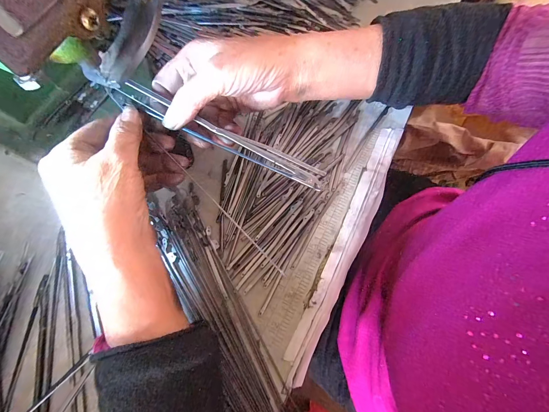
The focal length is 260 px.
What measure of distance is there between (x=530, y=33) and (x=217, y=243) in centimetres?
31.0

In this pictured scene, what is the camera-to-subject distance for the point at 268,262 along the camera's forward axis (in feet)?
0.784

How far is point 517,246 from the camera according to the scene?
18.7 cm

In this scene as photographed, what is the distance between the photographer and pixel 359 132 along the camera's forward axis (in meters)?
0.282

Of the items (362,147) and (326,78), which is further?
(362,147)

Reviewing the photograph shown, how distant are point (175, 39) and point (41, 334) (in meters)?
0.324

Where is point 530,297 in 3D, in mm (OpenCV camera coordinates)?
(163, 58, 168)

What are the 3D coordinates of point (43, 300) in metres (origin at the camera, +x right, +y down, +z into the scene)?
(-0.205, 0.084, 0.235)

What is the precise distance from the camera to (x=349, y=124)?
0.278 metres

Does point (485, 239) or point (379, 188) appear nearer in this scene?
point (485, 239)

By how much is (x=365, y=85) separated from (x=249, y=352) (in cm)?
25.6

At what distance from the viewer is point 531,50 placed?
207 mm

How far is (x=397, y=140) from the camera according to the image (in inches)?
11.00

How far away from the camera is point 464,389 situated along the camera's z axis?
0.161m

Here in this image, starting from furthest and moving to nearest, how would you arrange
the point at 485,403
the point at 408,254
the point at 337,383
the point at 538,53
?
the point at 337,383, the point at 408,254, the point at 538,53, the point at 485,403

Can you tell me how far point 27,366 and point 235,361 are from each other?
17.2cm

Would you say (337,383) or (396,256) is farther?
(337,383)

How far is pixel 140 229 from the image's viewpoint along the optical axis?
16.8 centimetres

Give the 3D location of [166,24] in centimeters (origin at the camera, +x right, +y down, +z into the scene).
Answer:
(-12.6, -21.1, 30.8)

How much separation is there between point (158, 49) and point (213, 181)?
0.172m

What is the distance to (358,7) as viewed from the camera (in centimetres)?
32.5

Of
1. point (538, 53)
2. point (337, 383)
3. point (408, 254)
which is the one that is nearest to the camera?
point (538, 53)

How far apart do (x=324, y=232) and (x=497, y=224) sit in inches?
5.24
